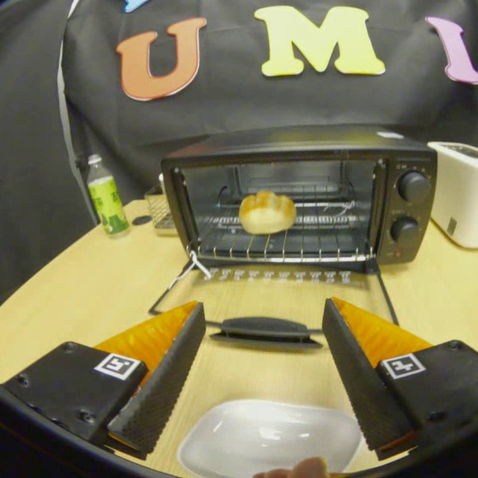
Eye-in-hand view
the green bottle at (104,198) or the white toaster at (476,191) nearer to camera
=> the white toaster
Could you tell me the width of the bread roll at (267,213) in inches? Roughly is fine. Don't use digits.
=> three inches
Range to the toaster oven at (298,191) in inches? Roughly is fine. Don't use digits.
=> twenty inches
